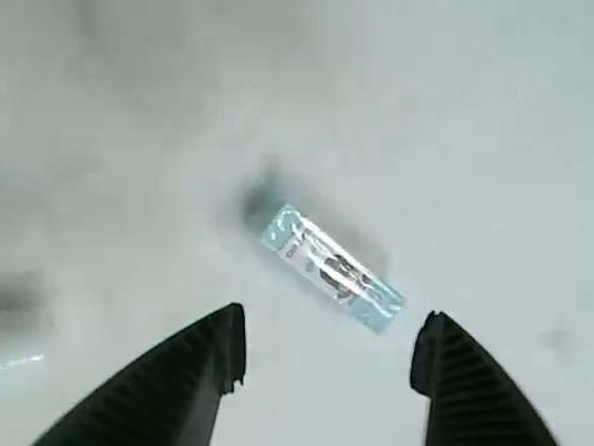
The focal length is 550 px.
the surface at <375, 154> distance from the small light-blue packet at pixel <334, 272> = 4.6 cm
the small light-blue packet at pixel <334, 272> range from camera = 20.7 cm
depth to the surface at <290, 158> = 19.4 cm
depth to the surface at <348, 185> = 20.8 cm
